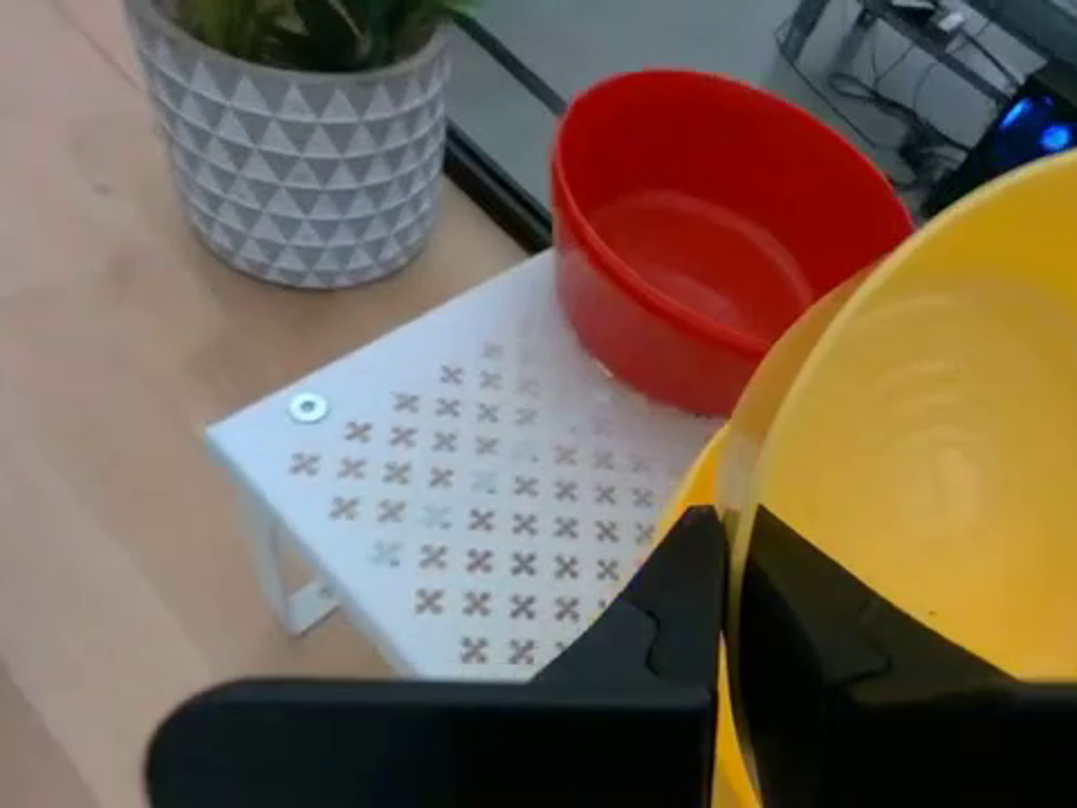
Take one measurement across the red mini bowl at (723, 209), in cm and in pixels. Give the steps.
True size ≈ 10.4 cm
Opposite edges: (577, 330), (800, 109)
Size in the image = sqrt((800 - 577)^2 + (330 - 109)^2) = 314 px
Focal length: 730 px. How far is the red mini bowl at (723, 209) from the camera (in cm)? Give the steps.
Depth = focal length * true size / size in the image = 730 * 10.4 / 314 = 24.2 cm
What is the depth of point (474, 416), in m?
0.21
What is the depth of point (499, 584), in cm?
18.2
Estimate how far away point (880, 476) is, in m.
0.14
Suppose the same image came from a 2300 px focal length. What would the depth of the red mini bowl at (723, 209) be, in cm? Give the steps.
Depth = focal length * true size / size in the image = 2300 * 10.4 / 314 = 76.2 cm
